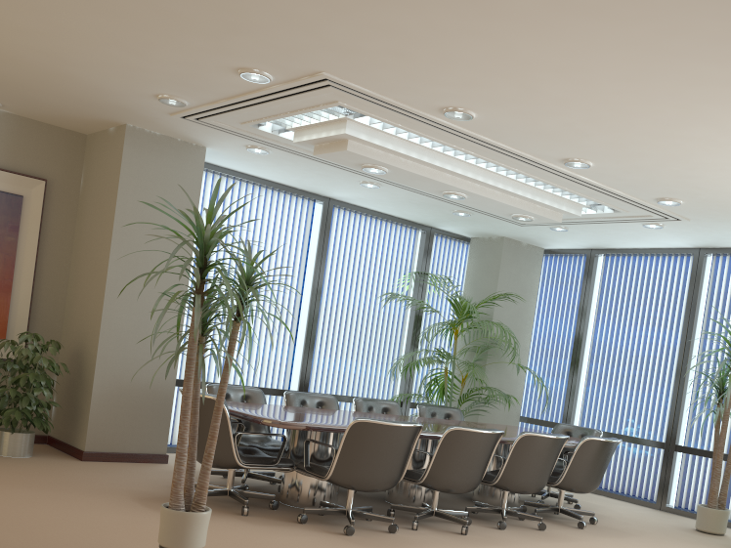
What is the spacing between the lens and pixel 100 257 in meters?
8.06

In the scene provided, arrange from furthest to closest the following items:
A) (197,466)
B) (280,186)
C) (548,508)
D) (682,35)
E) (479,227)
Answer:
(479,227) > (280,186) > (197,466) > (548,508) > (682,35)

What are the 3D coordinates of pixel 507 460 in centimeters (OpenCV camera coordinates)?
(118, 155, 701)

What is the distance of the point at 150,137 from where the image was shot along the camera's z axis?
814 cm

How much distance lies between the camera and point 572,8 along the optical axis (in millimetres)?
4216

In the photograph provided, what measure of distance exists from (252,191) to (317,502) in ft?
13.4

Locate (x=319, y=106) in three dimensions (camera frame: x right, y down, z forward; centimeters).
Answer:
(-33, -120, 650)

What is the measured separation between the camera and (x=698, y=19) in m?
4.11

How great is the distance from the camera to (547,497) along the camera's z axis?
9359mm

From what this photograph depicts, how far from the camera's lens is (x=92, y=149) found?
28.1ft

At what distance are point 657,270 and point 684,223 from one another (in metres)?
1.86

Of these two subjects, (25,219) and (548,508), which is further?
(25,219)

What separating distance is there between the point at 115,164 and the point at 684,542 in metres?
6.21

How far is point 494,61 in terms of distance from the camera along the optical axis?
5052 mm

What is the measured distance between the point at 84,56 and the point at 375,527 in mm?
3924

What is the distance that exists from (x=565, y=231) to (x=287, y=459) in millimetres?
4977

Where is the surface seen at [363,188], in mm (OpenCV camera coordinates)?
(-21, -892, 9301)

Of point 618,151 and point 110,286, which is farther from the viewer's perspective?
point 110,286

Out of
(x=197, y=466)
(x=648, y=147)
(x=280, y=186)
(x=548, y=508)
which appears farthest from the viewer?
(x=280, y=186)

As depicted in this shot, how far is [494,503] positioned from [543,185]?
121 inches

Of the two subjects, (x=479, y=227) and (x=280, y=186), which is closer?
(x=280, y=186)

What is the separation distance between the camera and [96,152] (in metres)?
8.49

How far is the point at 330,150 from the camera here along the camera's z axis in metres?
7.09
